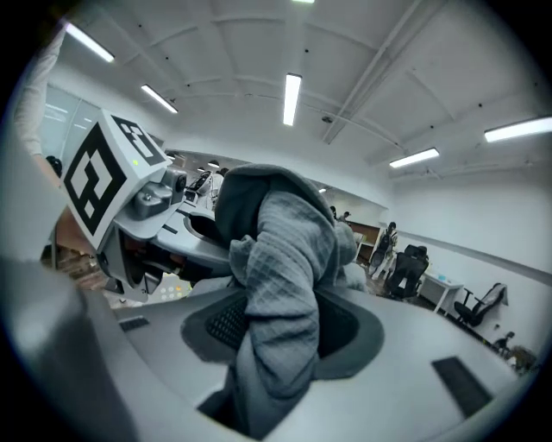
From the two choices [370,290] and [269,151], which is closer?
[370,290]

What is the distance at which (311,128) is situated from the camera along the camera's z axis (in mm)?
3313

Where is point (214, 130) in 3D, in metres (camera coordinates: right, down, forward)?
(-2.126, -2.865, 3.460)

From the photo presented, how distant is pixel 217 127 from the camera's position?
3.440 metres

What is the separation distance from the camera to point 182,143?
3.464 meters

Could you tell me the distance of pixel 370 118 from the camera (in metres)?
2.098

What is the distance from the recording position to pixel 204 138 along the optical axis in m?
3.496

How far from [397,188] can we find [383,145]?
192.9 centimetres

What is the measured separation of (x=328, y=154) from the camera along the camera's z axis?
145.46 inches

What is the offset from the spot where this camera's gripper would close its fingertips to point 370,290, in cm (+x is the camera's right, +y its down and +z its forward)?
(205.0, 155.9, 226.2)

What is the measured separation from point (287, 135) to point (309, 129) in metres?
0.682

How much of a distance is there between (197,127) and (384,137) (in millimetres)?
5301

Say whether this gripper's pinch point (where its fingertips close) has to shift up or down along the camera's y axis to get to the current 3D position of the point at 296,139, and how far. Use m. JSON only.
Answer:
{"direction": "up", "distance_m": 2.505}

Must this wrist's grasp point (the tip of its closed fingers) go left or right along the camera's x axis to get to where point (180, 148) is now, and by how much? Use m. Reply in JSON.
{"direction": "left", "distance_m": 3.407}

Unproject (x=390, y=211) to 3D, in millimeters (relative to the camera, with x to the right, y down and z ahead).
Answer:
(4013, -266, 3890)

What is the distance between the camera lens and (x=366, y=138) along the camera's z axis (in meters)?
2.786

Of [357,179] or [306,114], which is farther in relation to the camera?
[357,179]

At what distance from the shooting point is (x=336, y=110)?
2315 millimetres

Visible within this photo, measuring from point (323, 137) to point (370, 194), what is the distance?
2.463 m

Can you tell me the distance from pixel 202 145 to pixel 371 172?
574.1cm

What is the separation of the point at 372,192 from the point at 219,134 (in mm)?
5449

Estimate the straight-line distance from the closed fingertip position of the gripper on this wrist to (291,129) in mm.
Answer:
4460

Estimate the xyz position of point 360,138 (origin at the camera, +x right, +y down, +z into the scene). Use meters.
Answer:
(2.214, -2.234, 2.916)

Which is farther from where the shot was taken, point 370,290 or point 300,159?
point 300,159

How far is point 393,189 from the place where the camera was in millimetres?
3859
